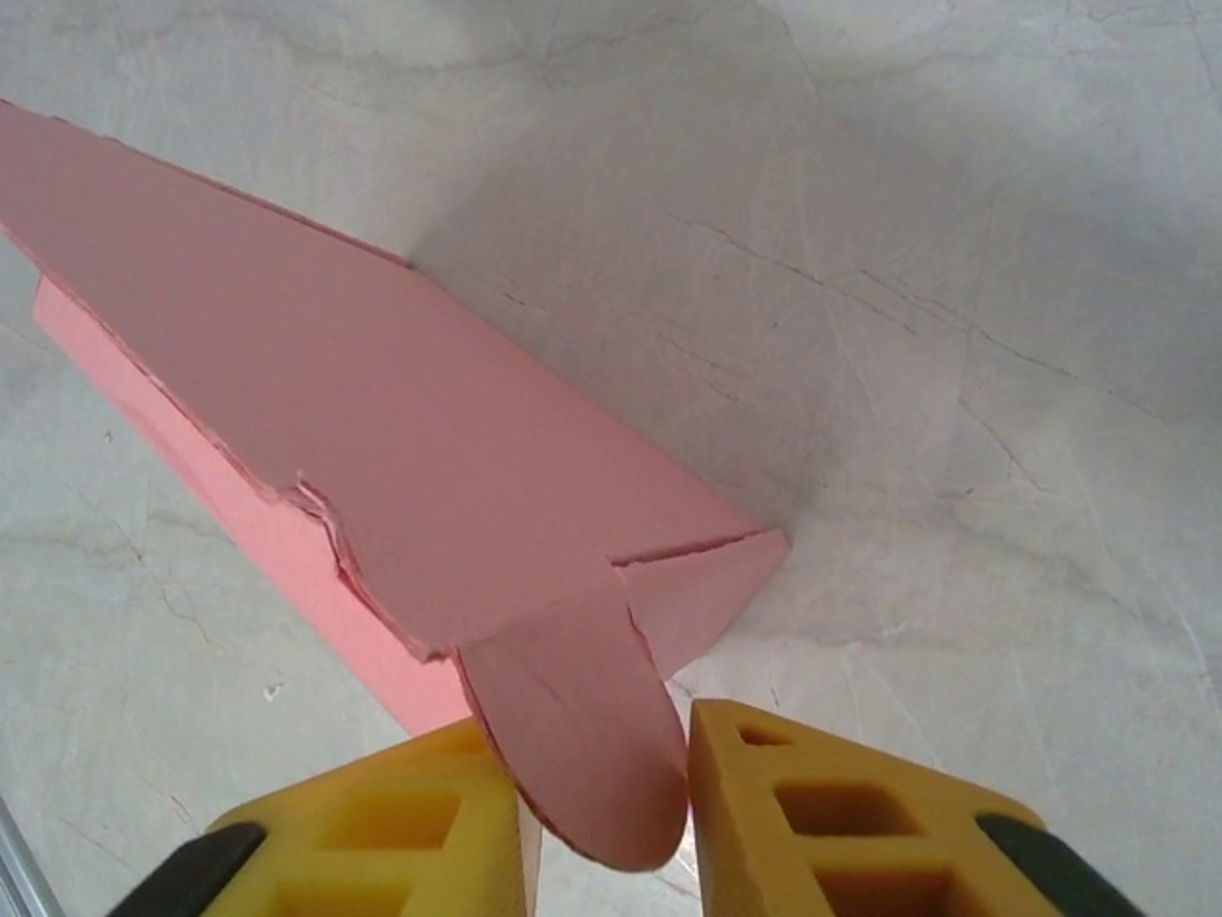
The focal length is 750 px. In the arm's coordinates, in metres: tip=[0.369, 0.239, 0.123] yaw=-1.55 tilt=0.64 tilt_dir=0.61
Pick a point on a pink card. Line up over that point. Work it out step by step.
Pink card: pixel (455, 516)
Spot straight below the gripper: (614, 744)
Offset right in the image ≈ -0.013 m
Offset up in the image ≈ 0.028 m
Image right, in the arm's axes = (cos(yaw), sin(yaw)) = (cos(-1.55), sin(-1.55)) = (0.021, -1.000)
Image up, in the arm's axes = (-sin(yaw), cos(yaw)) = (1.000, 0.021)
Move = offset right × image right + offset up × image up = -0.013 × (0.021, -1.000) + 0.028 × (1.000, 0.021) = (0.028, 0.014) m
New position = tip + move = (0.369, 0.239) + (0.028, 0.014) = (0.397, 0.253) m
Length of the move = √(0.028² + 0.014²) = 0.031 m
Lined up before moving (within 0.02 m)? 0.031 ≥ 0.02, so no
